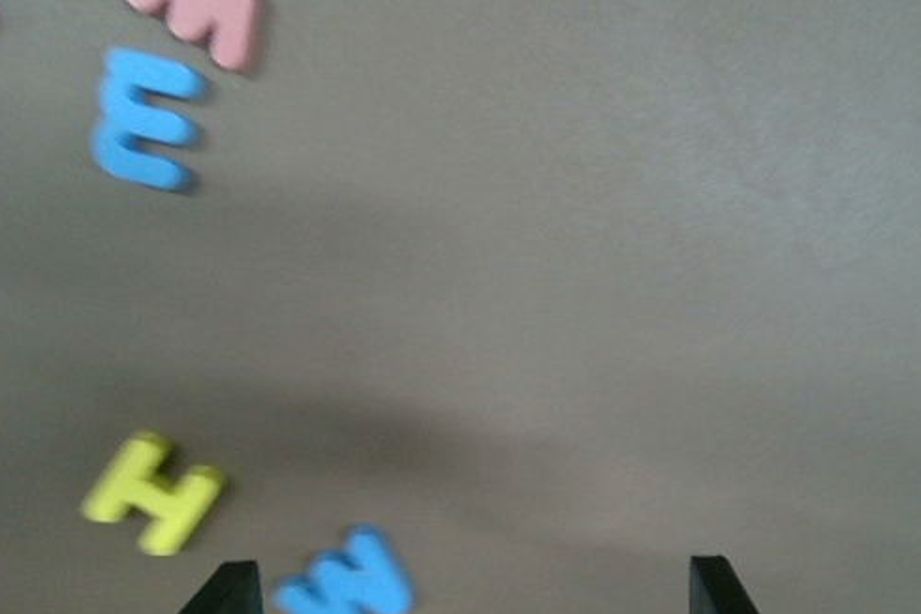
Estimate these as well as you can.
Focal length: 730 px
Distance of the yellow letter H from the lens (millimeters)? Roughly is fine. 228 mm.
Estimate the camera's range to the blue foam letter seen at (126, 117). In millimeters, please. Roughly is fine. 212 mm.
